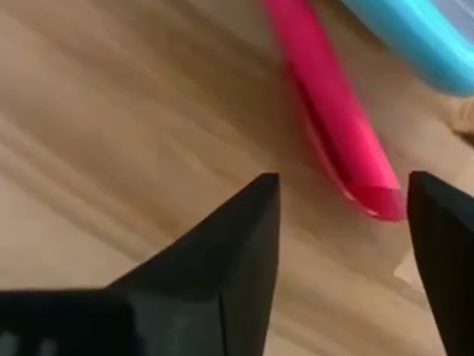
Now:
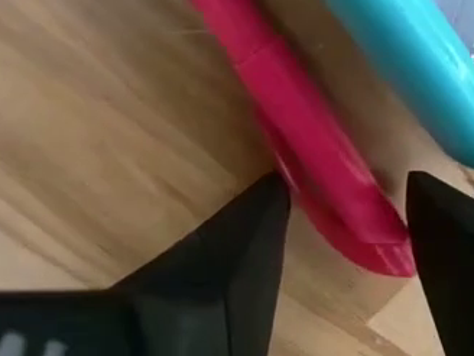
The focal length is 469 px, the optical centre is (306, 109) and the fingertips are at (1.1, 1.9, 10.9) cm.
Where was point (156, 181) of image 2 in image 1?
[206, 164]
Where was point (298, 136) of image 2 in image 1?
[317, 103]
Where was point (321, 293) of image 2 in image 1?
[350, 248]
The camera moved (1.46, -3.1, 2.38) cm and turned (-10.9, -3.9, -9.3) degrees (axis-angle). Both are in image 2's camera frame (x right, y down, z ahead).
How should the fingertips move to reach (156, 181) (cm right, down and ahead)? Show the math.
Same point in image 1: (206, 164)
Lens distortion: small
Corrected for the turn = (206, 164) rotated by (10.9, 3.9, 9.3) degrees = (239, 61)
Shift in y = 61 - 181 = -120 px
Pixels from centre = 61 - 109 = -48 px
Depth = (focal length · move down - pixels from centre · move ahead) / shift = (469 · (-3.1) - (-48) · 2.38) / (-120) = (-1453.9 - (-114.24)) / (-120) = -1339.66 / (-120) = 11.2 cm
Right of the camera = (x - centre x) · depth / focal length = (156 - 306) · 11.2 / 469 = -3.6 cm
Down from the camera = (y - centre y) · depth / focal length = (181 - 109) · 11.2 / 469 = 1.7 cm
Offset = (right, down, depth) - fingertips = (-3.6, 1.7, 11.2) - (1.1, 1.9, 10.9) = (-4.7, -0.2, 0.3) cm
Between the fingers? maybe
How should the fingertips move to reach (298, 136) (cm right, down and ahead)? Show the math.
Same point in image 1: (317, 103)
Lens distortion: small
Corrected for the turn = (317, 103) rotated by (10.9, 3.9, 9.3) degrees = (358, 17)
Shift in y = 17 - 136 = -119 px
Pixels from centre = 17 - 109 = -92 px
Depth = (focal length · move down - pixels from centre · move ahead) / shift = (469 · (-3.1) - (-92) · 2.38) / (-119) = (-1453.9 - (-218.96)) / (-119) = -1234.94 / (-119) = 10.4 cm
Right of the camera = (x - centre x) · depth / focal length = (298 - 306) · 10.4 / 469 = -0.2 cm
Down from the camera = (y - centre y) · depth / focal length = (136 - 109) · 10.4 / 469 = 0.6 cm
Offset = (right, down, depth) - fingertips = (-0.2, 0.6, 10.4) - (1.1, 1.9, 10.9) = (-1.3, -1.3, -0.5) cm
Between the fingers? maybe
